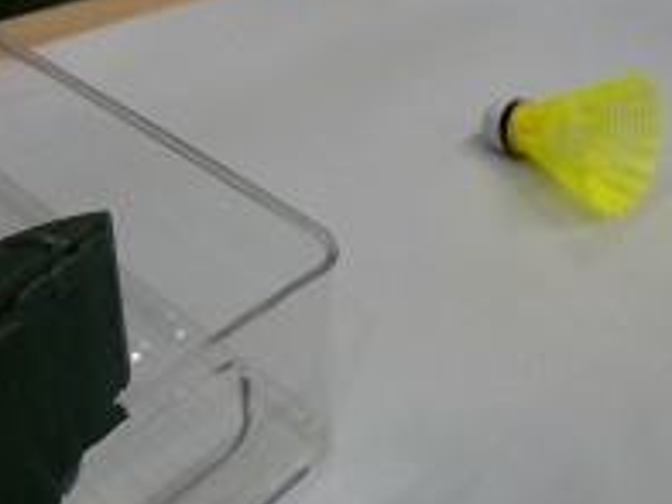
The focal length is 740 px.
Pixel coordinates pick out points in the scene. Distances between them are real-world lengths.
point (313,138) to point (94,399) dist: 0.292m
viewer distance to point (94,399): 0.086m
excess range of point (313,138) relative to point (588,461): 0.144m
